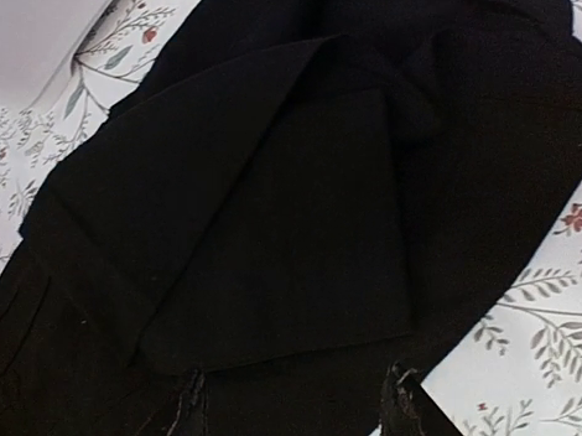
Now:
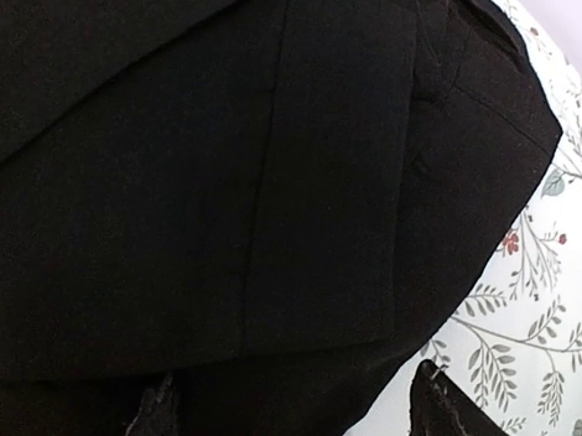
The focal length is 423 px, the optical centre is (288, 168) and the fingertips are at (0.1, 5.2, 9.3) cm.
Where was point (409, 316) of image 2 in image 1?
[439, 316]
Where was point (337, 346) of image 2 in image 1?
[371, 341]
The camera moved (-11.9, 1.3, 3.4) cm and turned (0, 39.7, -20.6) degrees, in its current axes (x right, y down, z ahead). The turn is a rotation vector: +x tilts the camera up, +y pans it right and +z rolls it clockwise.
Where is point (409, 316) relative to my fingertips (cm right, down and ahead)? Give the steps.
Match in image 1: (439, 316)
Lens distortion: significant, but it mostly cancels in the depth
Without the rotation = (439, 316) rotated by (0, -39.7, 20.6) degrees = (73, 313)
Shift in x = 73 - 409 = -336 px
Pixels from centre = 73 - 288 = -215 px
Depth = (focal length * move right - pixels from centre * move ahead) / shift = (423 * (-11.9) - (-215) * 3.4) / (-336) = (-5033.7 - (-731)) / (-336) = -4302.7 / (-336) = 12.8 cm
Right of the camera ~ 3.9 cm
Down from the camera ~ 4.8 cm
Offset = (right, down, depth) - fingertips = (3.9, 4.8, 12.8) - (0.1, 5.2, 9.3) = (3.8, -0.4, 3.5) cm
Between the fingers? no
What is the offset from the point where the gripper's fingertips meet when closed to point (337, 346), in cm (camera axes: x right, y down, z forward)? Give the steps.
Match in image 1: (371, 341)
Lens distortion: significant, but it mostly cancels in the depth
Without the rotation = (371, 341) rotated by (0, -39.7, 20.6) degrees = (-21, 333)
Shift in x = -21 - 337 = -358 px
Pixels from centre = -21 - 288 = -309 px
Depth = (focal length * move right - pixels from centre * move ahead) / shift = (423 * (-11.9) - (-309) * 3.4) / (-358) = (-5033.7 - (-1050.6)) / (-358) = -3983.1 / (-358) = 11.1 cm
Right of the camera ~ 1.4 cm
Down from the camera ~ 5.0 cm
Offset = (right, down, depth) - fingertips = (1.4, 5.0, 11.1) - (0.1, 5.2, 9.3) = (1.3, -0.2, 1.8) cm
Between the fingers? no
